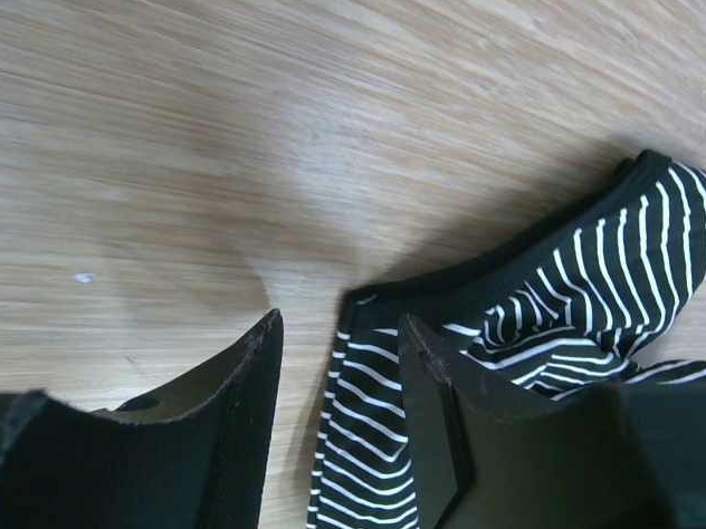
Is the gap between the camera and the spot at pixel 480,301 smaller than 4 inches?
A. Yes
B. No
B
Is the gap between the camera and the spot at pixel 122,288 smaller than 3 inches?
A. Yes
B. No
B
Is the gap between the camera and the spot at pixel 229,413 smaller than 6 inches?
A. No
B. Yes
B
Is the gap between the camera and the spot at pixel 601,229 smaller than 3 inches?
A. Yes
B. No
B
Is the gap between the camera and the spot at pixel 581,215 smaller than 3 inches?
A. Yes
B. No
B
